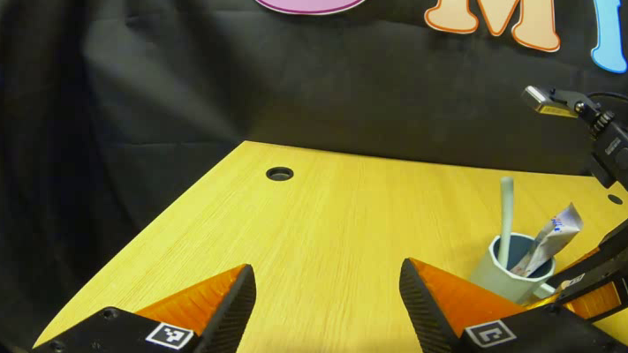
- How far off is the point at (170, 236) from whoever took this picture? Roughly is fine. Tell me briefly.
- 348 millimeters.
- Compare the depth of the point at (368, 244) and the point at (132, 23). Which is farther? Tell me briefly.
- The point at (132, 23).
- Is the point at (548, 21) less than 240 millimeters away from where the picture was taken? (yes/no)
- No
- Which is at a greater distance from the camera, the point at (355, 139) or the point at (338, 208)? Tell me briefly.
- The point at (355, 139), I'd say.
